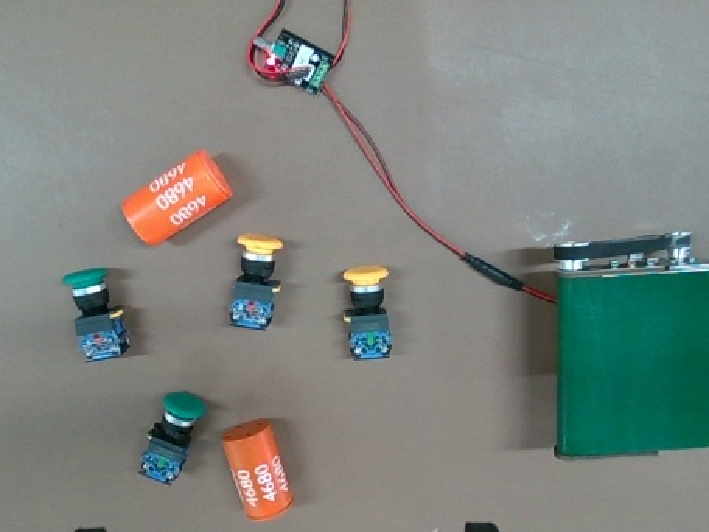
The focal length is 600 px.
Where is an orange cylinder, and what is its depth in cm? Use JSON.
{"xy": [190, 189], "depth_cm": 48.4}
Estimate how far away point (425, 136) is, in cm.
51.8
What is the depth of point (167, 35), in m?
0.504
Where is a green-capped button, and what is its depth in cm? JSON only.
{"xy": [187, 406], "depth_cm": 54.2}
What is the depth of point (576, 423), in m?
0.492
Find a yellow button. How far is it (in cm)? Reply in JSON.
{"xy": [363, 274], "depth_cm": 51.1}
